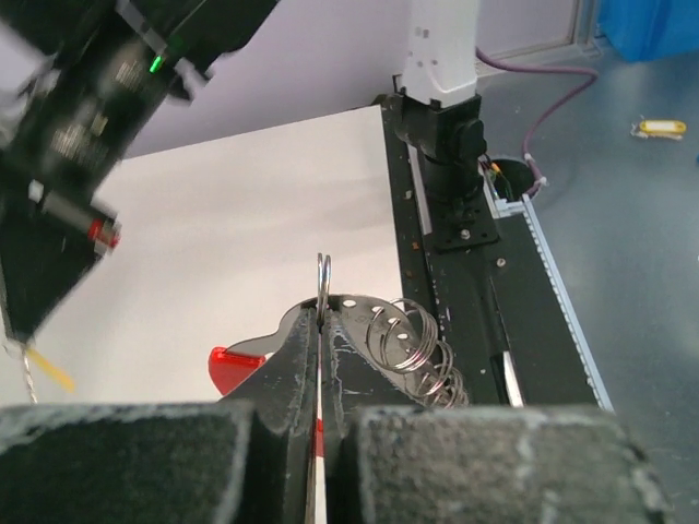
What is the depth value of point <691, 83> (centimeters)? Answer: approximately 64.1 cm
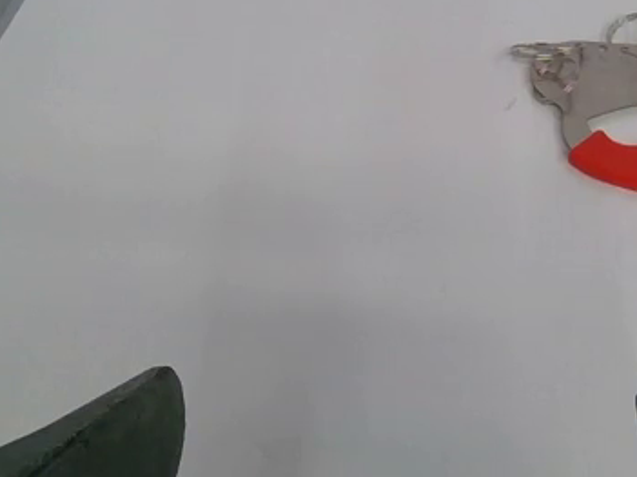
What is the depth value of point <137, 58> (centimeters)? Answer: approximately 37.4 cm
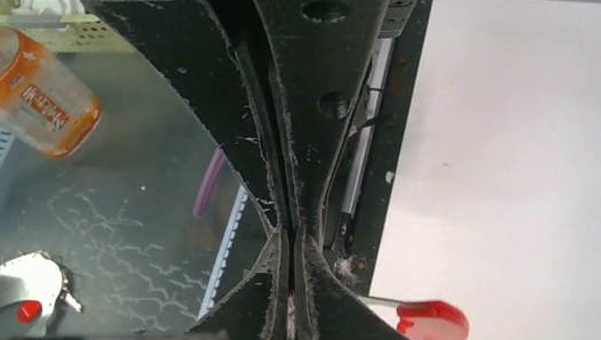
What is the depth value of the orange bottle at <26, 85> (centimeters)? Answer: approximately 51.4 cm
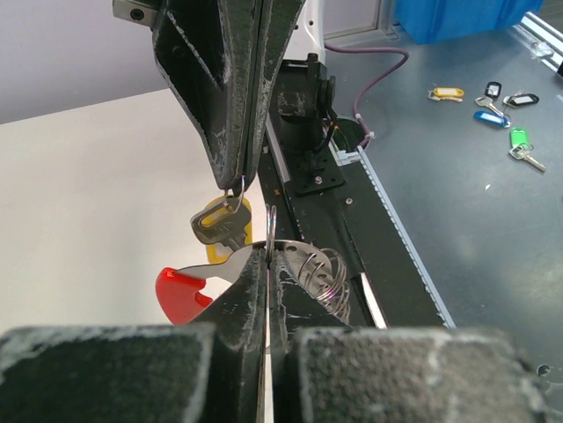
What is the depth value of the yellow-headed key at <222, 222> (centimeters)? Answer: approximately 15.3 cm
